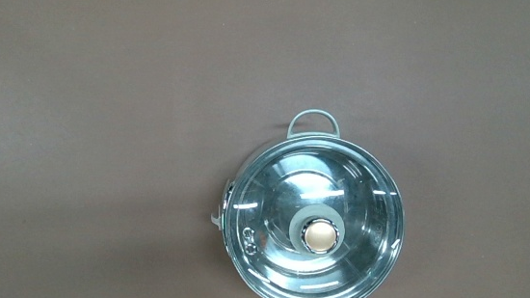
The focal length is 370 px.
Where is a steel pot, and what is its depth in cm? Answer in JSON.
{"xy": [312, 228], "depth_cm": 45.1}
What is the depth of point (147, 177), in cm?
62.8
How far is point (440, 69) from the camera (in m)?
0.62
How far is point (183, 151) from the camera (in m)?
0.62
